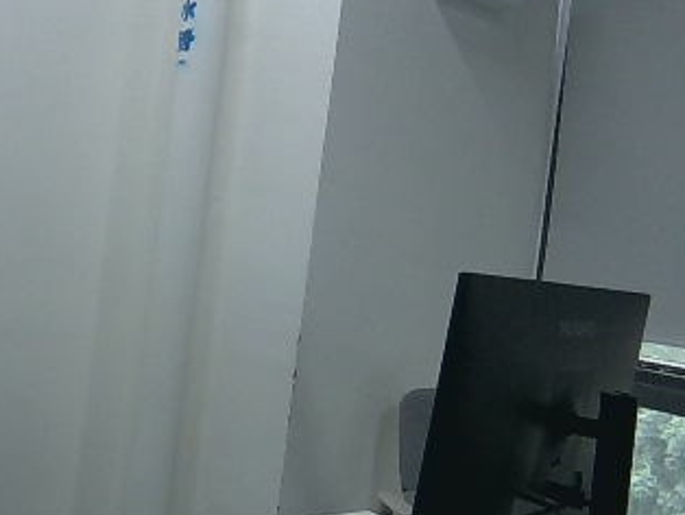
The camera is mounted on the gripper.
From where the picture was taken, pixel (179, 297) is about 2.63 metres away.
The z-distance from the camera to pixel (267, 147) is 2.53 metres.
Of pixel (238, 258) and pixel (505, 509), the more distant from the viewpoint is pixel (238, 258).
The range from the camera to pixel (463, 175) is 2.80 metres.
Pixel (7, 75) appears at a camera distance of 2.50 metres.
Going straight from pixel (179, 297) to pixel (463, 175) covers 0.84 metres.
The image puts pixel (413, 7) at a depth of 2.60 metres.
